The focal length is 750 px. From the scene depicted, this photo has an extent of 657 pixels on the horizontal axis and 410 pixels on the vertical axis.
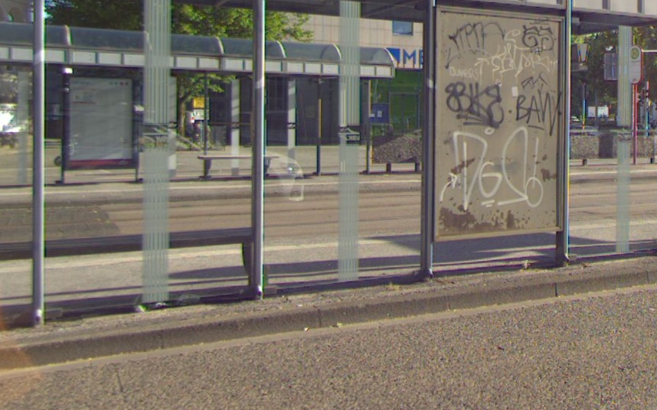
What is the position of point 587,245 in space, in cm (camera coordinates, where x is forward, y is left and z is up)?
(707, -249, -40)

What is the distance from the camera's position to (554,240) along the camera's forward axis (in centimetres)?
677

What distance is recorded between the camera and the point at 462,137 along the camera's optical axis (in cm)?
624

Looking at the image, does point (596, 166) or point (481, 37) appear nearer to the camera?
point (481, 37)

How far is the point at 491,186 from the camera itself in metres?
6.37

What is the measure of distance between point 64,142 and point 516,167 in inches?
469

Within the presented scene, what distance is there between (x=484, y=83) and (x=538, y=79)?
58 cm

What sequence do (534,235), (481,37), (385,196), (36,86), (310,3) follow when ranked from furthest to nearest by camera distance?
(385,196)
(534,235)
(310,3)
(481,37)
(36,86)

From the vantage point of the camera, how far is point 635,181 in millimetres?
15910

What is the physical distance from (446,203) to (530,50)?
1.51 m

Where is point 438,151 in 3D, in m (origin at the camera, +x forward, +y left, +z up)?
(6.10, -0.89, 0.42)

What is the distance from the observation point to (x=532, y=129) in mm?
6450

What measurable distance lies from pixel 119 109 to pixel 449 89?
11765mm

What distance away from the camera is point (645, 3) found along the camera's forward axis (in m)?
6.69

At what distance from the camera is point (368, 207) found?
38.9ft

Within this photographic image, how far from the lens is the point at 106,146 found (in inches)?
653

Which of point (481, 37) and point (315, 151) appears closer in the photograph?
point (481, 37)

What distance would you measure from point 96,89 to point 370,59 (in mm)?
5692

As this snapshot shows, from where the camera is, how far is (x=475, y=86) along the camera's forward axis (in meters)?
6.19

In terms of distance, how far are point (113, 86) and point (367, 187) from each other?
563 cm

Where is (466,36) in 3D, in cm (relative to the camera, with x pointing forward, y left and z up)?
(607, -113, 134)

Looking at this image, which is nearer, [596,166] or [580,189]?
[580,189]

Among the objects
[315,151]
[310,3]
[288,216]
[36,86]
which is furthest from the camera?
[315,151]
